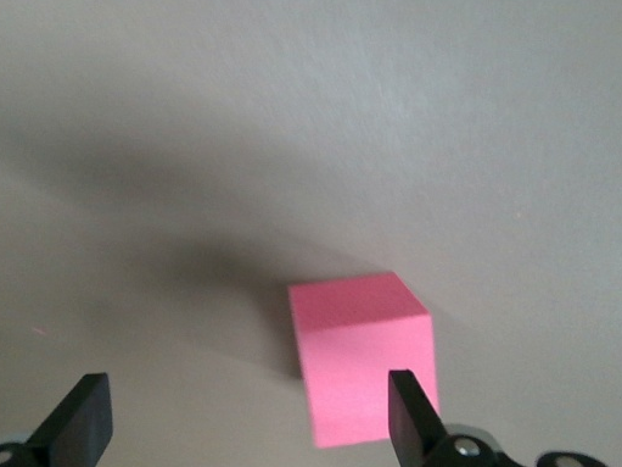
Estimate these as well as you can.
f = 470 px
Tell me whether the red block @ <365, 352> is left or right of the end effector. Answer: right
Does the TCP fall short of the red block @ <365, 352> after 9 cm along its heading? Yes or no? Answer: no
